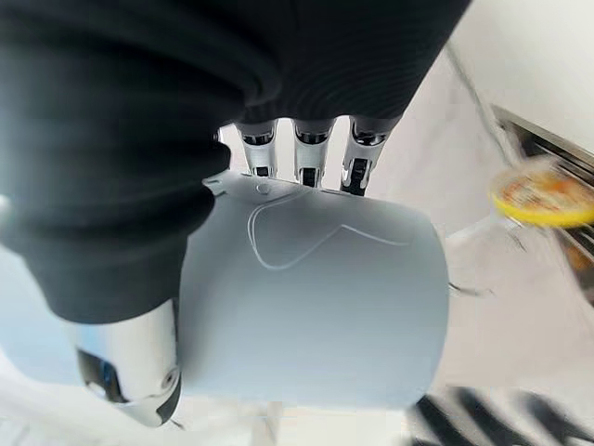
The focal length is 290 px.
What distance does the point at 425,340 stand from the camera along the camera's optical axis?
105 mm

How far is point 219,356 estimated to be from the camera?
0.102 meters

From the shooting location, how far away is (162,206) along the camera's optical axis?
5.7 centimetres

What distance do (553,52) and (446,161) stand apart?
467 millimetres

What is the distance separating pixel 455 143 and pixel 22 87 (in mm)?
923

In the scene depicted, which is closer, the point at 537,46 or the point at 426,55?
the point at 426,55

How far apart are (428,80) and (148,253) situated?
83.8cm

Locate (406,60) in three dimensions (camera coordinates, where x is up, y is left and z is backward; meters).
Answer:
(0.038, -0.027, -0.063)

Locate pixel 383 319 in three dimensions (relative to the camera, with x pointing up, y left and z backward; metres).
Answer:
(-0.028, -0.036, -0.102)

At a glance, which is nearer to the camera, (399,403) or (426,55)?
(426,55)

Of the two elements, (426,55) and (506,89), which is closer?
(426,55)

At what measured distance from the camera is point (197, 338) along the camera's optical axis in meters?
0.101

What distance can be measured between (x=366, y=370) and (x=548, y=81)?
1.806ft

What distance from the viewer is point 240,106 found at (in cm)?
6.0

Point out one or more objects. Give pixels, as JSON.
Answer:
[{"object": "mug", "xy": [316, 292]}]

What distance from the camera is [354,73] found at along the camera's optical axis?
66 millimetres

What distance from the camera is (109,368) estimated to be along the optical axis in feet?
0.228

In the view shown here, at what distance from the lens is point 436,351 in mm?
108
